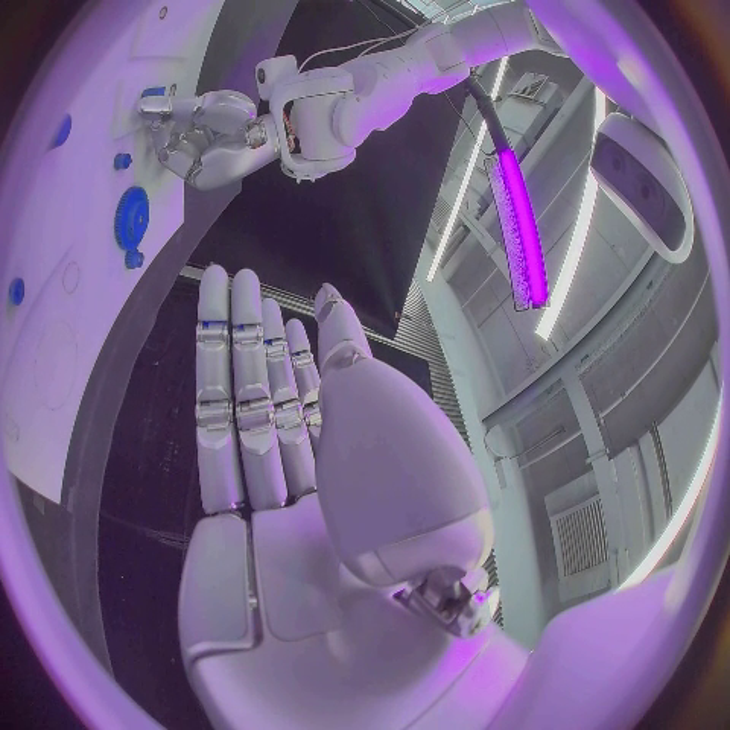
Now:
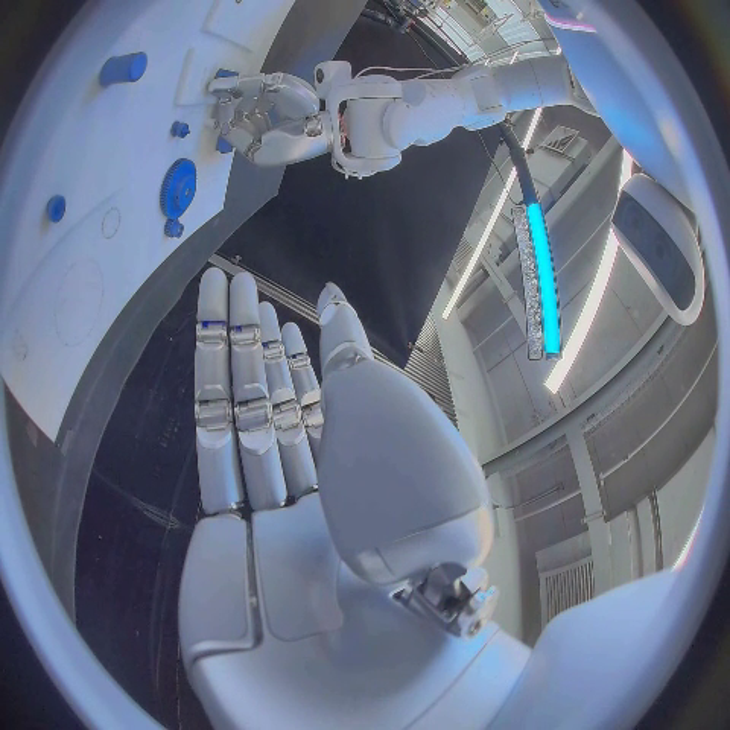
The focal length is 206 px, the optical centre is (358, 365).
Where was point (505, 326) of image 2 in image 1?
[491, 279]
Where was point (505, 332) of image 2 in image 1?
[491, 285]
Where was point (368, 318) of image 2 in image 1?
[352, 295]
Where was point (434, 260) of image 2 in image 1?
[411, 225]
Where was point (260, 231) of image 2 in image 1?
[231, 232]
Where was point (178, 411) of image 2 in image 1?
[175, 433]
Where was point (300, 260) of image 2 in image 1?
[275, 252]
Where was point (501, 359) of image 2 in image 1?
[490, 313]
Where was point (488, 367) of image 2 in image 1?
[478, 322]
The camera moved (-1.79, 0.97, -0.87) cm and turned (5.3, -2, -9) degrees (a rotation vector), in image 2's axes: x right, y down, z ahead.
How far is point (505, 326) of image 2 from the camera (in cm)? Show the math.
In image 1: (491, 279)
Lens distortion: too large to triangulate
Depth ≈ 255.1 cm
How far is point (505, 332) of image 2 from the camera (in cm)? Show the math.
In image 1: (491, 285)
Lens distortion: too large to triangulate
Depth ≈ 254.4 cm
